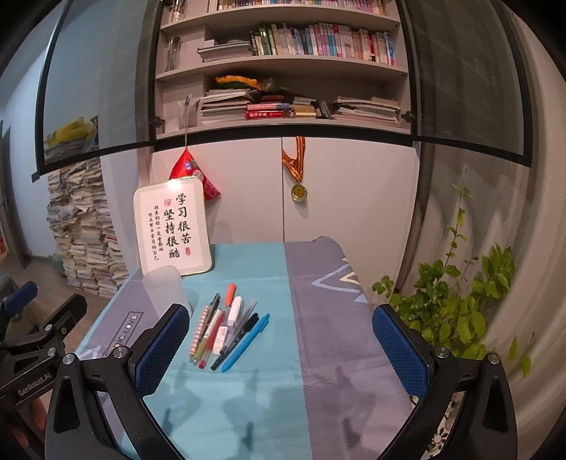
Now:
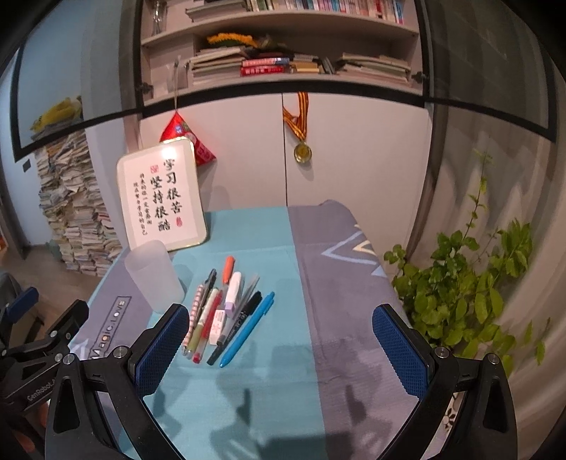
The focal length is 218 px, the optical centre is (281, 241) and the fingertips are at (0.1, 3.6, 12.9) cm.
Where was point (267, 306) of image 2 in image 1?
[263, 325]
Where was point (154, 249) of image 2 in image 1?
[169, 273]
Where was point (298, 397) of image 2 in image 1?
[287, 398]
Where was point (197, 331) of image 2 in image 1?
[203, 343]
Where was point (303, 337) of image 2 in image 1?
[292, 350]
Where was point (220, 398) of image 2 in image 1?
[220, 397]
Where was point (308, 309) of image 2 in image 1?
[298, 328]
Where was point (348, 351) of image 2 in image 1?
[329, 362]
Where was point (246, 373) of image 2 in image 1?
[243, 377]
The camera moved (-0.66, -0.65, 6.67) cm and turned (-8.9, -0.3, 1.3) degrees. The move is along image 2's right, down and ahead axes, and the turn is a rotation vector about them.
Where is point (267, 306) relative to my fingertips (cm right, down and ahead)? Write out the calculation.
Same point in image 1: (263, 325)
Lens distortion: too large to triangulate
Depth by eye ≈ 30.8 cm
Right of the camera ≈ -2.0 cm
Down from the camera ≈ 9.5 cm
From the fingertips = (right, down, depth) - fingertips = (-2.0, 9.5, 30.8) - (0.1, 3.6, 12.9) = (-2.1, 5.9, 17.9) cm
Would the fingertips close on that exact spot? no
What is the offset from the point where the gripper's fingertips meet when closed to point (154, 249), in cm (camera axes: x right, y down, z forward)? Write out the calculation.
Same point in image 1: (169, 273)
Lens distortion: too large to triangulate
Depth by eye ≈ 30.2 cm
Right of the camera ≈ -19.9 cm
Down from the camera ≈ 1.3 cm
From the fingertips = (right, down, depth) - fingertips = (-19.9, 1.3, 30.2) - (0.1, 3.6, 12.9) = (-20.0, -2.3, 17.3) cm
Would the fingertips close on that exact spot? no
